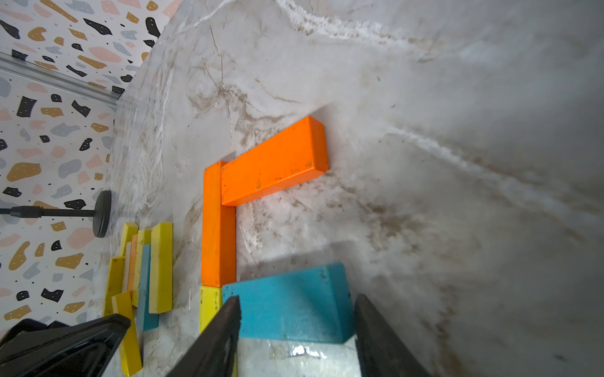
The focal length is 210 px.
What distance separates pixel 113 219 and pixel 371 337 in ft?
2.036

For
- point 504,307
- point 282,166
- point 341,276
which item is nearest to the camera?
point 504,307

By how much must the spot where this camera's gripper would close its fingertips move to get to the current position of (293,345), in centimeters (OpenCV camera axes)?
(-0.3, 3.3, 2.4)

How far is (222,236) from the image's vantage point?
158 millimetres

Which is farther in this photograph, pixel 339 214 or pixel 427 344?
pixel 339 214

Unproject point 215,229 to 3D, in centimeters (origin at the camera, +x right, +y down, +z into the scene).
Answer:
(-6.2, 3.0, 16.1)

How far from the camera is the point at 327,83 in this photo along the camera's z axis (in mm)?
125

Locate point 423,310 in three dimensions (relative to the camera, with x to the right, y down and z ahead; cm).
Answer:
(4.9, 4.4, 8.2)

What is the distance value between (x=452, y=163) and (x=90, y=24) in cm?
68.5

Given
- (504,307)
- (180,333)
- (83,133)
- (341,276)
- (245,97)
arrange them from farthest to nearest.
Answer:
1. (83,133)
2. (180,333)
3. (245,97)
4. (341,276)
5. (504,307)

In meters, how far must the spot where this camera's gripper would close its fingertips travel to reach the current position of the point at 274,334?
0.027

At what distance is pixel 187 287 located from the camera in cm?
21.2

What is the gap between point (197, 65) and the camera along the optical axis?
0.263 metres

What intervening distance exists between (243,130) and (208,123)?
69mm

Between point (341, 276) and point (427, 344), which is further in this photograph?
point (341, 276)

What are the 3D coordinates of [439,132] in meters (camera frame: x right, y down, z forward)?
(0.057, -0.021, 0.085)

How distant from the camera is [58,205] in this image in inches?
23.56

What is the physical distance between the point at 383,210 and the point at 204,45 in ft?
0.910

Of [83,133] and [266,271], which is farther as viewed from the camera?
[83,133]

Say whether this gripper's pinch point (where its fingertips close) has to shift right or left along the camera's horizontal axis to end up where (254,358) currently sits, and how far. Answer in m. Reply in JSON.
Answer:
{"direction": "left", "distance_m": 0.029}

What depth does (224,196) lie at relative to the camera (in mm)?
159

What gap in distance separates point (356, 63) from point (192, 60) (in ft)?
0.832

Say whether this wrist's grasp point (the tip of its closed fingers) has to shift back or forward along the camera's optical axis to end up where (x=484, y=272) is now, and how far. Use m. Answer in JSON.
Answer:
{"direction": "back", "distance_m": 0.023}

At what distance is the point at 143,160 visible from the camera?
0.377 m

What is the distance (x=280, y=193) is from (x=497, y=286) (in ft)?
0.355

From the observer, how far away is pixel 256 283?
0.407 feet

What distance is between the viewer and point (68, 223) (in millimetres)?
607
